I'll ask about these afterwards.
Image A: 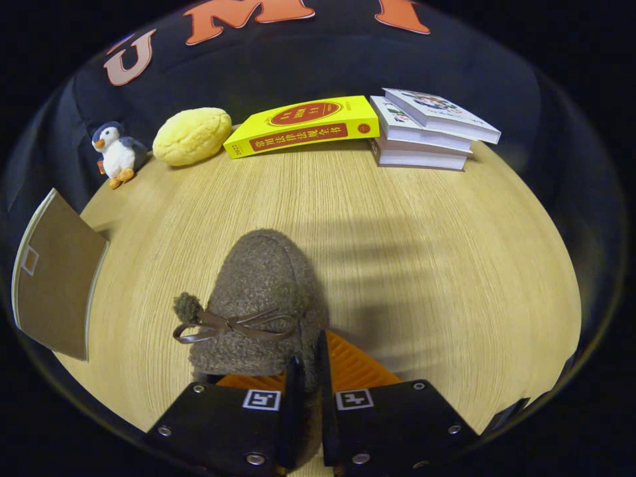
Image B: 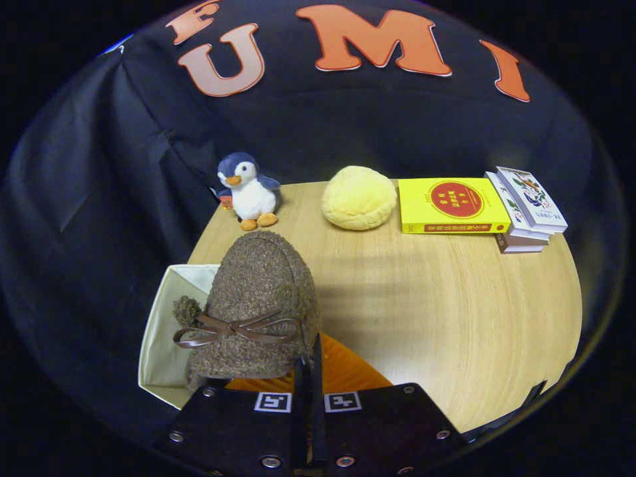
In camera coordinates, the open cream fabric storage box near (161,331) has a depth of 0.266 m.
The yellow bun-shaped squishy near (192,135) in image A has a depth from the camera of 0.301 m.
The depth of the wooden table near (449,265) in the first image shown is 0.190 m.
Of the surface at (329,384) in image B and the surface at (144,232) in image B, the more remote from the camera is the surface at (144,232) in image B.
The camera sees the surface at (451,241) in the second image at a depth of 0.422 m.
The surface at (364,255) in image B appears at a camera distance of 0.453 m.
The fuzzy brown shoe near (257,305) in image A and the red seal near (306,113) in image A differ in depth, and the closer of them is the fuzzy brown shoe.
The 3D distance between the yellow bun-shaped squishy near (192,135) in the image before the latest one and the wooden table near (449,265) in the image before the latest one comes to 0.443 m.
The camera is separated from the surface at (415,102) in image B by 0.428 m.
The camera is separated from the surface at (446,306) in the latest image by 0.336 m.
